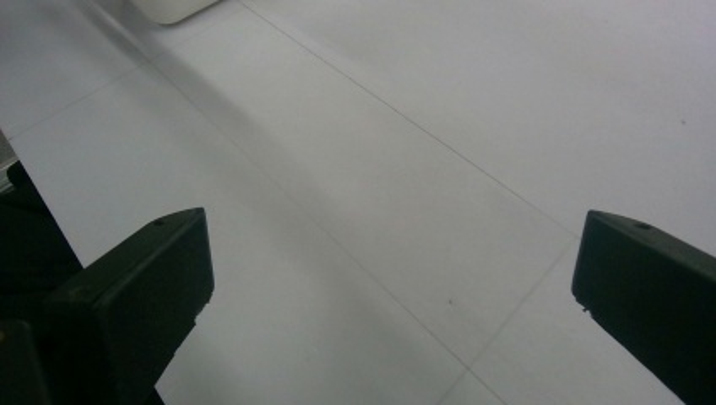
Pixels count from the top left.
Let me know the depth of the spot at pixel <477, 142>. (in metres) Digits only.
0.230

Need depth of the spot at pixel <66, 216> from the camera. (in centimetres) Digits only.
21.9

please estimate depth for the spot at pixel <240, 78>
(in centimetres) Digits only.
26.9

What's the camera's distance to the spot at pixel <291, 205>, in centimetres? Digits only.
21.5

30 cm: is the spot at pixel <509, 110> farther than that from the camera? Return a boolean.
False

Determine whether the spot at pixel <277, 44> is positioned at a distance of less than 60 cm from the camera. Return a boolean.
True

